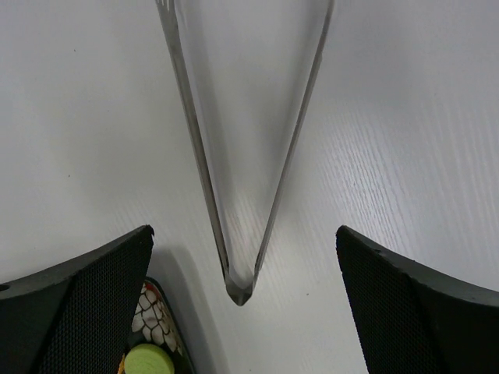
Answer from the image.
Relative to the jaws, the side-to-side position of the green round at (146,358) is 8.3 centimetres left.
